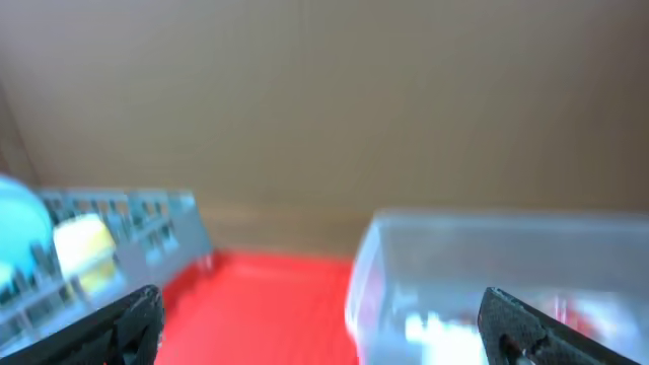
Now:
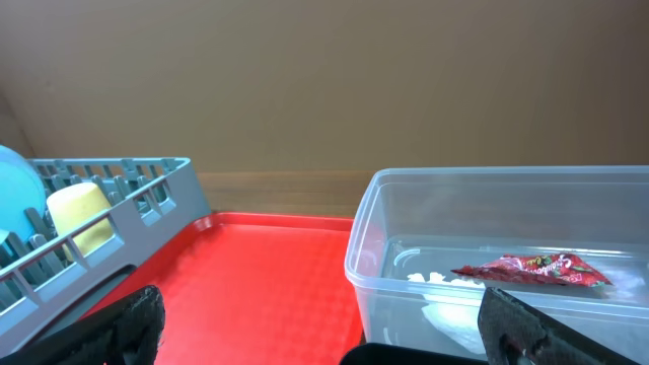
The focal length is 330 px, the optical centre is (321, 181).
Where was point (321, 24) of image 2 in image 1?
[324, 76]
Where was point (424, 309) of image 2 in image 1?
[421, 358]
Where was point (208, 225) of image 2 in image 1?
[209, 265]
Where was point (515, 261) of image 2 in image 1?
hidden
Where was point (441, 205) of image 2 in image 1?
[438, 251]
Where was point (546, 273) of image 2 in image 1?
hidden
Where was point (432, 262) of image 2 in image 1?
[430, 308]
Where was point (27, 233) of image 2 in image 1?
[31, 270]
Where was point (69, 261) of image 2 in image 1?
[71, 301]
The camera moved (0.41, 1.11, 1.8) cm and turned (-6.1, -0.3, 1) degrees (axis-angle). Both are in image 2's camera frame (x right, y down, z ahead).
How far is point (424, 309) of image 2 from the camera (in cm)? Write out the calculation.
Same point in image 1: (421, 358)
Lens distortion: small
Without the rotation = (421, 358) rotated by (6.1, 0.3, -1) degrees = (421, 314)
Parallax in y = 314 - 309 = 5 px, too small to triangulate
Depth ~ 21.8 cm
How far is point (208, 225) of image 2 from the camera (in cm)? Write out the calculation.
Same point in image 1: (209, 265)
Lens distortion: small
Without the rotation = (209, 265) rotated by (6.1, 0.3, -1) degrees = (214, 230)
Parallax in x = 214 - 208 = 6 px, too small to triangulate
Depth ~ 51.3 cm
